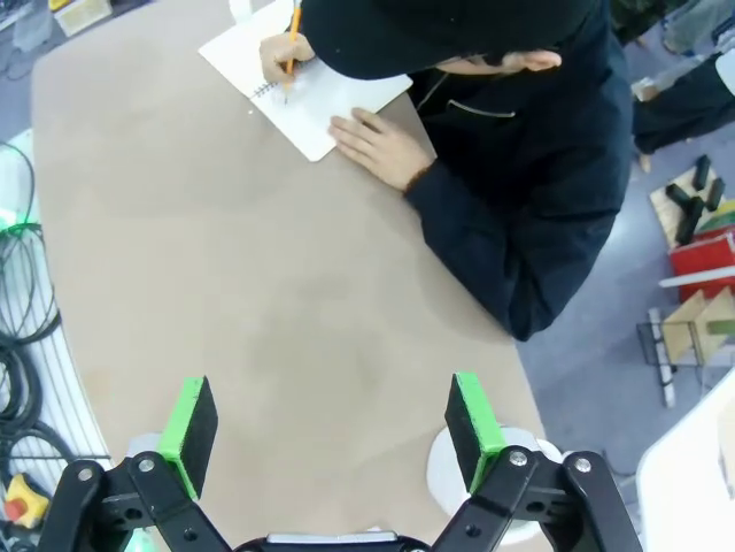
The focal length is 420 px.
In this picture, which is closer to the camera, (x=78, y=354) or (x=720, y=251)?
(x=78, y=354)

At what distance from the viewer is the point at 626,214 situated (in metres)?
1.722

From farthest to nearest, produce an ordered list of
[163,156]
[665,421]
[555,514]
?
[665,421] → [163,156] → [555,514]

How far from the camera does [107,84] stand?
0.524m

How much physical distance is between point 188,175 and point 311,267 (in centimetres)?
21.9

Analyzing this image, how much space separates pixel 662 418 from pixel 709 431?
129.4 cm

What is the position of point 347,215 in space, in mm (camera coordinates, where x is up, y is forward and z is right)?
(97, 562, -27)

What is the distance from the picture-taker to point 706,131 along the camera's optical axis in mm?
1262

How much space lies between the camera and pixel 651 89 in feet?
5.659

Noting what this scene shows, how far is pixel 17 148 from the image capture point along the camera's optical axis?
592mm

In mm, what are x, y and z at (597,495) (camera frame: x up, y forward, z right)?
(-48, 77, 53)

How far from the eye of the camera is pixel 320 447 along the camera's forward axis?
52.3 centimetres

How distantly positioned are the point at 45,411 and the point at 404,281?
0.678 m

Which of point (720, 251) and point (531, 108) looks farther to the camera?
point (720, 251)

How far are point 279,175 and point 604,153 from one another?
0.420m

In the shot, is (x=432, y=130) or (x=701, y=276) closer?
(x=432, y=130)

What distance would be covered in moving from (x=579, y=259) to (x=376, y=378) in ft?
1.004

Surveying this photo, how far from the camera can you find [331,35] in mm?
305

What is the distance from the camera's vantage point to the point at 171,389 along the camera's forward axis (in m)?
0.500

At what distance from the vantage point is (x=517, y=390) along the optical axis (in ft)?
1.889

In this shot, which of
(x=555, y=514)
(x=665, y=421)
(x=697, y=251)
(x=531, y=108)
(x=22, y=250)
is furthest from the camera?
(x=665, y=421)

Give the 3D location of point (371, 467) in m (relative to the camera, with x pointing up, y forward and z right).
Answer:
(-0.244, 0.530, 0.006)

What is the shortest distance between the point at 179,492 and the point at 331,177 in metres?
0.522
